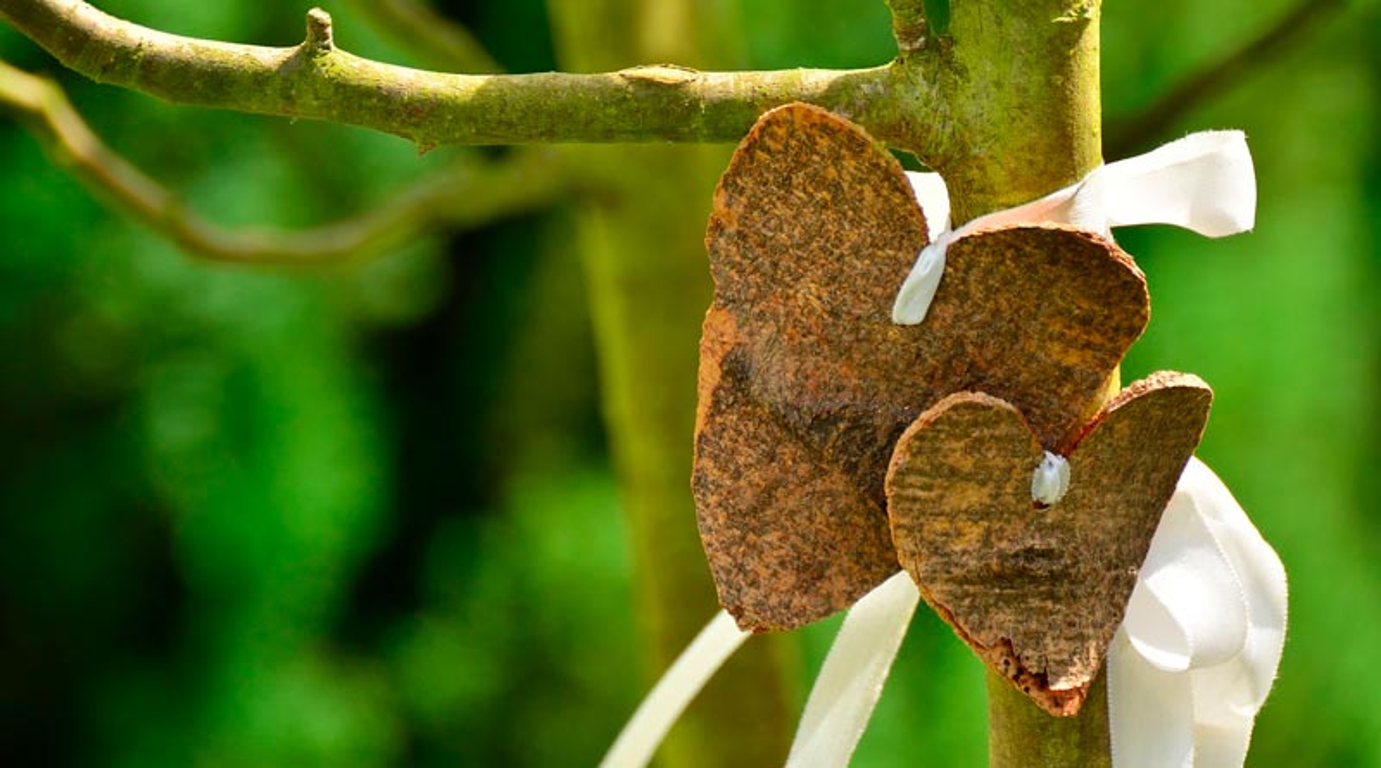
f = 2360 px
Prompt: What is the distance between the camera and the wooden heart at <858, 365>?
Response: 40.4 cm.

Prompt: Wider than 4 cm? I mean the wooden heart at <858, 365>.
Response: Yes.

